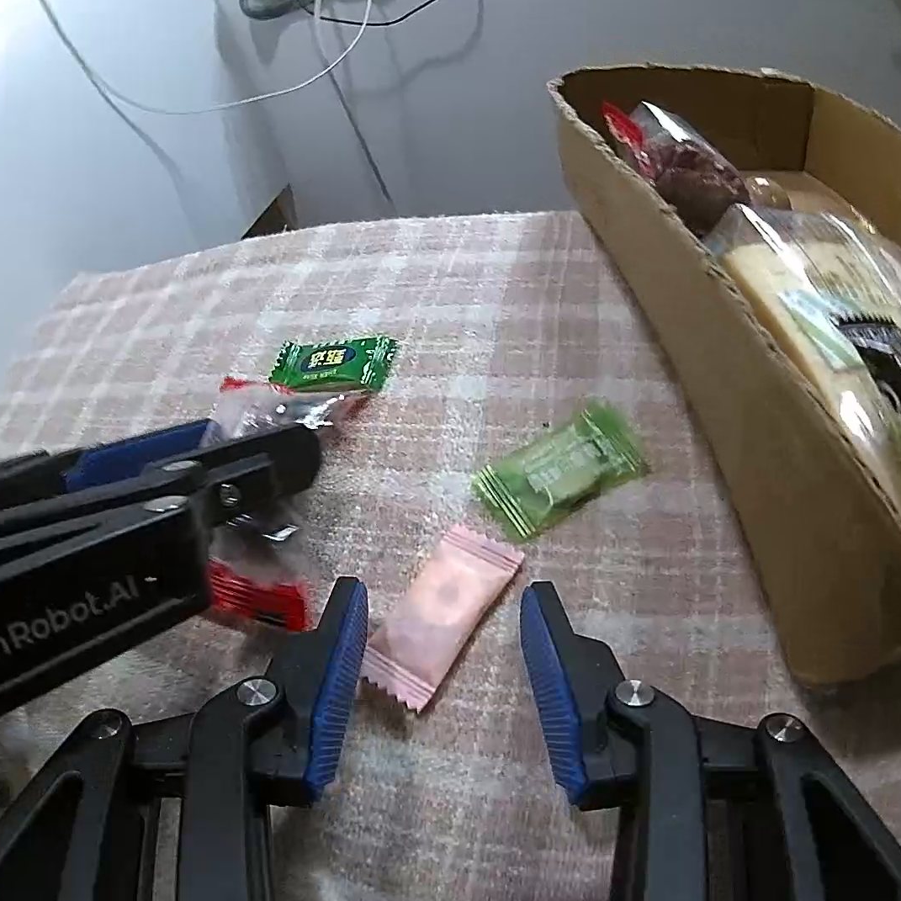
How long is the pink packet @ [444, 627] from one end to the other (mm)? Tell me briefly.
Answer:
It comes to about 47 mm.
Okay, the light green packet @ [558, 469] versus the long cardboard box: which one's closer to the camera? Tell me briefly.
Answer:
It looks like the long cardboard box is nearer.
